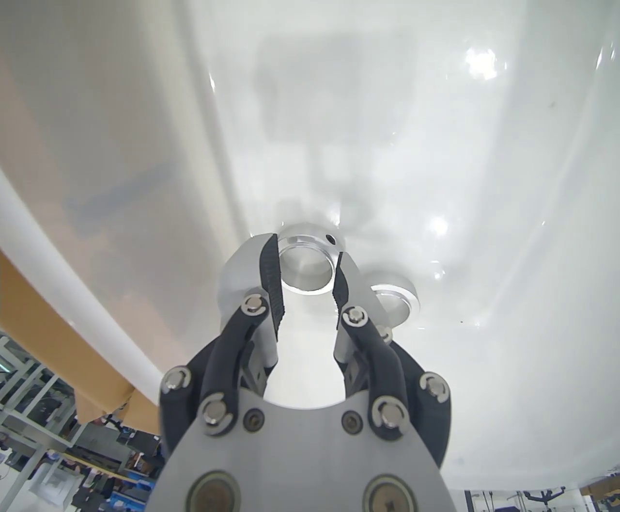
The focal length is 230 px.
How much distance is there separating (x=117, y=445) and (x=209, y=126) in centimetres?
417.9

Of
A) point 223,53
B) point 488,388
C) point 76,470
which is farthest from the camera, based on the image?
point 76,470

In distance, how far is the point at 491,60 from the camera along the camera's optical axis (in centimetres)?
8.4

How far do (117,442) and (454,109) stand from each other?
4264mm

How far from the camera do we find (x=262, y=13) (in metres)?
0.092

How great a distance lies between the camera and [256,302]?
0.087 meters

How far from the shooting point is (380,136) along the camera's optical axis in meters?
0.114

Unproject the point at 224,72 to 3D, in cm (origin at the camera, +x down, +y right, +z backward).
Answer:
(-9.1, -3.8, -10.9)

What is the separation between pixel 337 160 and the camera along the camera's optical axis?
12.4 centimetres

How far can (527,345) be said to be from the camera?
0.564 ft

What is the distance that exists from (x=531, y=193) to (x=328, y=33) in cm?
12.7

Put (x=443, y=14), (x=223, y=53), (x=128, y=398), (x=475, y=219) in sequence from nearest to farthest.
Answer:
1. (x=443, y=14)
2. (x=223, y=53)
3. (x=475, y=219)
4. (x=128, y=398)

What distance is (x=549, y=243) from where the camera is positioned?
125mm

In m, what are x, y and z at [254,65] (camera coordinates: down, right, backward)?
(-0.091, -0.023, -0.105)

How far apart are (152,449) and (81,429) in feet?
3.061

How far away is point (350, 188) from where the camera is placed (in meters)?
0.131

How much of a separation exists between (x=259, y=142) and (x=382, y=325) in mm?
111

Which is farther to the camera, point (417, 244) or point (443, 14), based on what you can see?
point (417, 244)

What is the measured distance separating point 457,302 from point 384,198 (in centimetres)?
9.7

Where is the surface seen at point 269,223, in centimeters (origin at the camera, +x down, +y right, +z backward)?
(-2.4, -2.2, -15.4)

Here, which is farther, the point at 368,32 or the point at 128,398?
the point at 128,398

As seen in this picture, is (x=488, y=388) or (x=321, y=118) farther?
(x=488, y=388)

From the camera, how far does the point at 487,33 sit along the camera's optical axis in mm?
79
